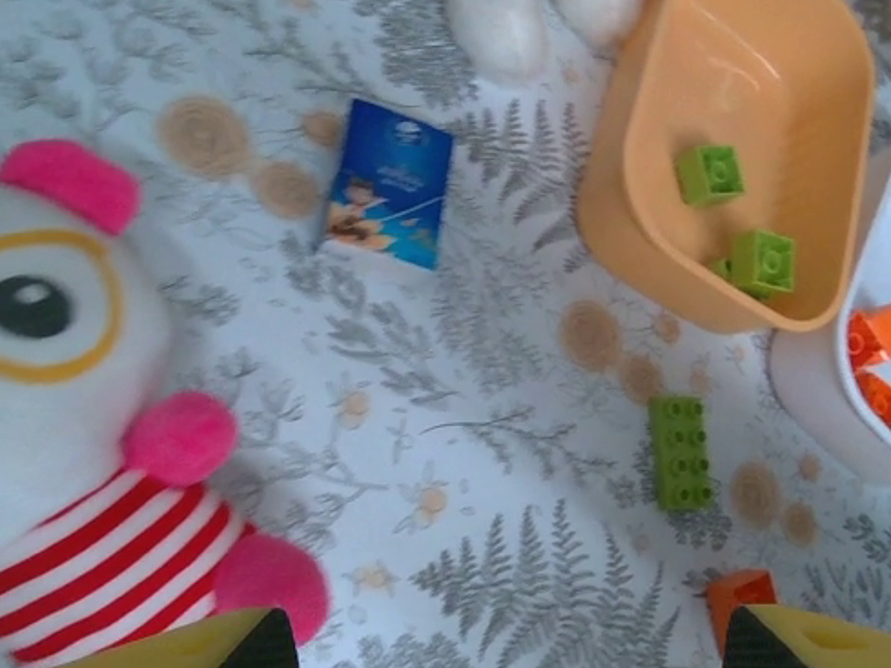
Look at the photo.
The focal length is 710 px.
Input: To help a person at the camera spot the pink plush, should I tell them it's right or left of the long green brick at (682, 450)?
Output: Left
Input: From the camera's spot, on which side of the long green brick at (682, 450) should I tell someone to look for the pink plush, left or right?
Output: Left
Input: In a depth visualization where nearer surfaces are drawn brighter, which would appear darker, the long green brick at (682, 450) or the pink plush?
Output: The long green brick
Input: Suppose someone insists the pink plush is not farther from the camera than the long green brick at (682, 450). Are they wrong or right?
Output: Right
